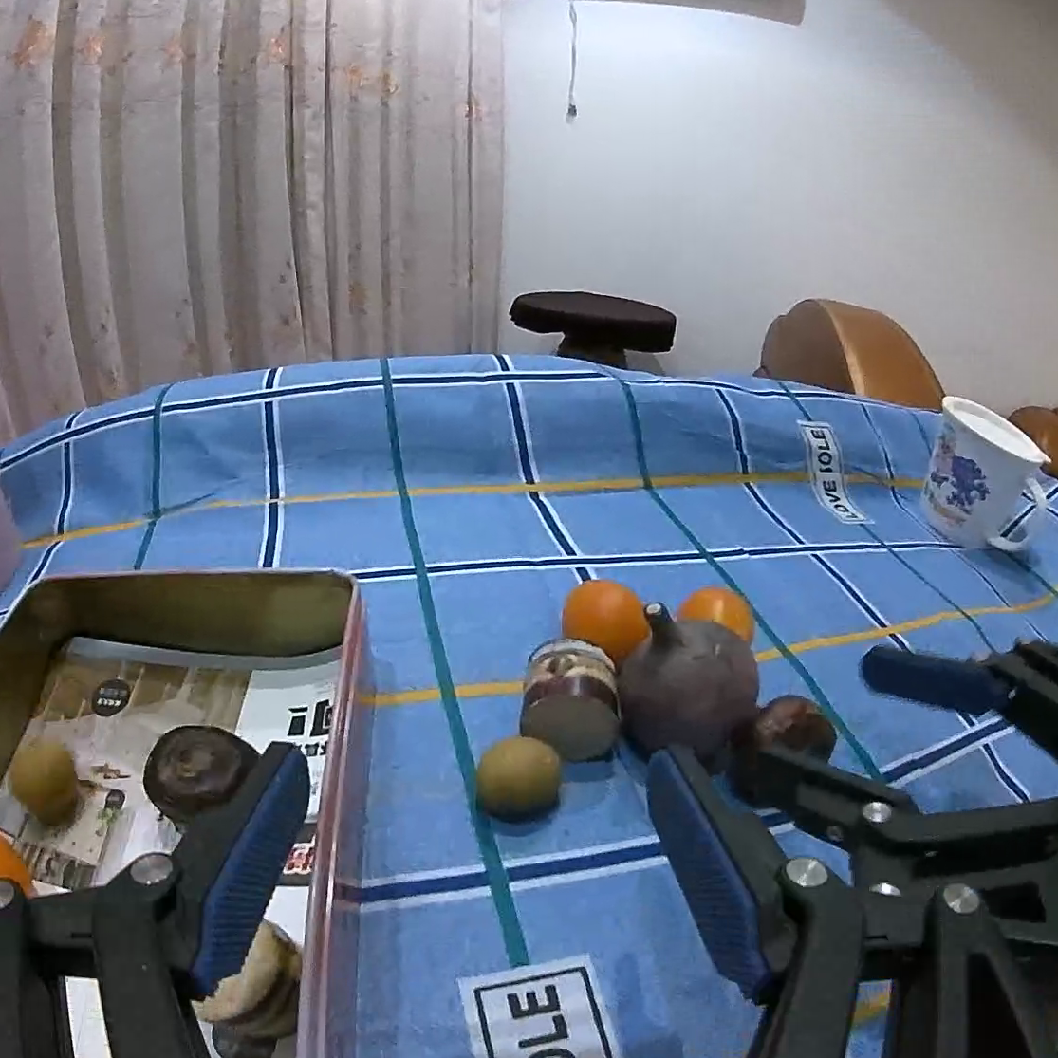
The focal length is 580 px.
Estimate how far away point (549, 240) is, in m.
2.19
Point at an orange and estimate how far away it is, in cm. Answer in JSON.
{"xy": [603, 611], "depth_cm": 22.4}
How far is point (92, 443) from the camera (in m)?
0.33
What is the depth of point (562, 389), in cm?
36.0
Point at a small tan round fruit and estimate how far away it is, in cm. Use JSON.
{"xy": [518, 774], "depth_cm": 17.3}
